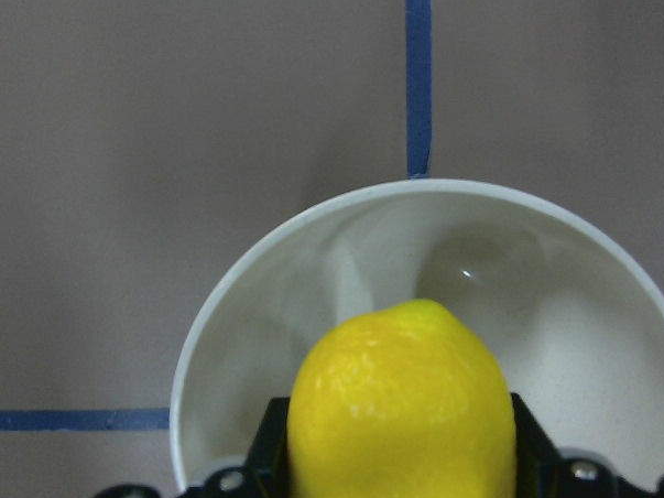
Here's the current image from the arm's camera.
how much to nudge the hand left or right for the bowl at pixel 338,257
Roughly 1.8 centimeters left.
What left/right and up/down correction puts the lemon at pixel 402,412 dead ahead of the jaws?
You'd go 0.1 centimeters right and 1.4 centimeters up.
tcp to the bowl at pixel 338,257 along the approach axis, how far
5.2 centimeters.
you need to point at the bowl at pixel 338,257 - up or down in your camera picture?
Up, in the camera frame.
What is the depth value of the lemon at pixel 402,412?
About 13.5 centimeters from the camera.
